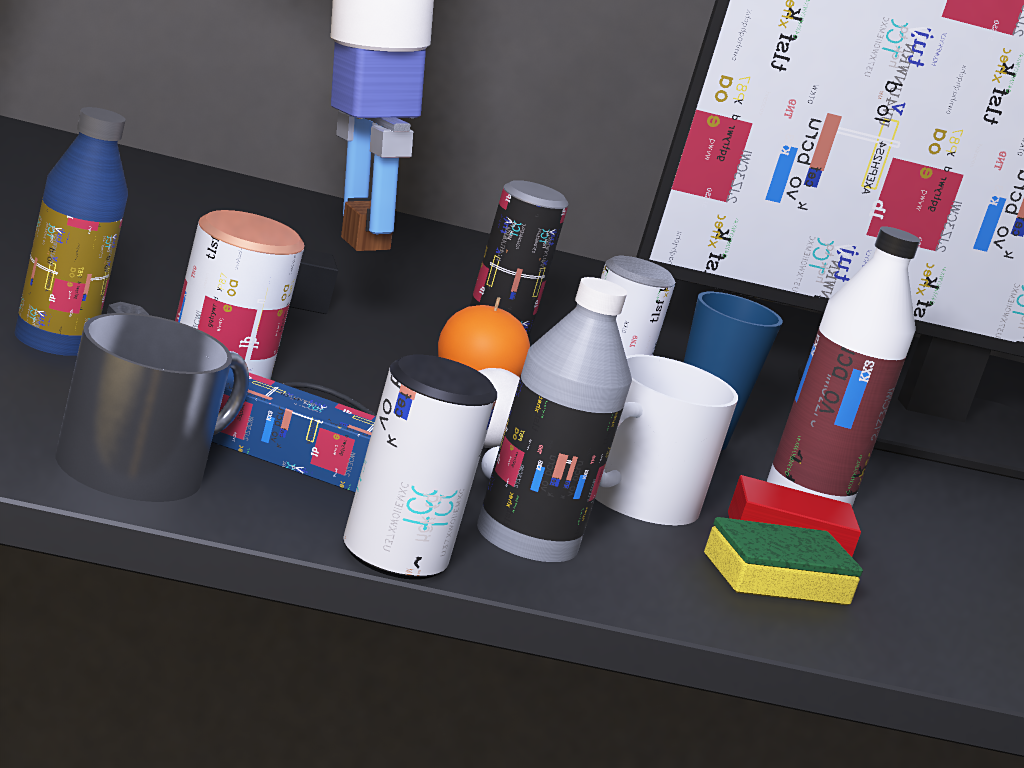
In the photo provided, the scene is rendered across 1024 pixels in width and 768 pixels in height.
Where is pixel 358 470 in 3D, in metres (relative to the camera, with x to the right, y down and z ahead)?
(-0.098, 0.055, 1.393)

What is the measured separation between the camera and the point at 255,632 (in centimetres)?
218.7

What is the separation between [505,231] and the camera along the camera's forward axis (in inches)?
66.74

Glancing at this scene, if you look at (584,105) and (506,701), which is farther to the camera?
(506,701)

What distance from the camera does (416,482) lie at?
1.272 metres

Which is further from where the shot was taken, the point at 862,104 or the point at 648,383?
the point at 862,104

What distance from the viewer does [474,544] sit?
4.509ft

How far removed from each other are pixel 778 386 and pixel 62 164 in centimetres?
68.6

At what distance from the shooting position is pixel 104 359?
127.5 centimetres

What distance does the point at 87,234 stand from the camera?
4.758 feet

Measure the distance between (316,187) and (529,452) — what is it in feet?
2.401

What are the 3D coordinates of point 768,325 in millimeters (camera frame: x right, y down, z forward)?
(192, -44, 1624)

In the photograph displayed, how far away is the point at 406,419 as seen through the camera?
1.264m

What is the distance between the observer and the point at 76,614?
216.2cm

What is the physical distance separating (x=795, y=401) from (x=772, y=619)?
256mm

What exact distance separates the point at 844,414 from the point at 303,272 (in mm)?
434

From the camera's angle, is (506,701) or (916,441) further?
(506,701)
